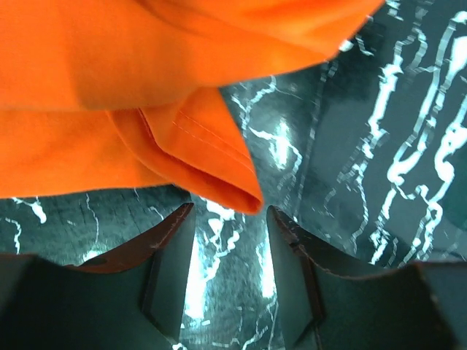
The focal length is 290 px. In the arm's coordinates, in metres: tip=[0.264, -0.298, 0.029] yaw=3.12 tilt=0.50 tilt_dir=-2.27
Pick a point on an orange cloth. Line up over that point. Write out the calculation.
Orange cloth: at (112, 103)
Spot straight below the gripper: (222, 198)
Gap right in the image ≈ -0.046 m
Gap up in the image ≈ 0.065 m
Image right, in the arm's axes = (cos(yaw), sin(yaw)) = (cos(3.12), sin(3.12)) = (-1.000, 0.022)
Image up, in the arm's axes = (-sin(yaw), cos(yaw)) = (-0.022, -1.000)
Move = gap right × image right + gap up × image up = -0.046 × (-1.000, 0.022) + 0.065 × (-0.022, -1.000) = (0.045, -0.066) m
Target = tip + move = (0.264, -0.298) + (0.045, -0.066) = (0.309, -0.364) m
Distance to move = √(0.045² + (-0.066)²) = 0.080 m
Lined up to begin with (within 0.02 m)? 0.080 ≥ 0.02, so no
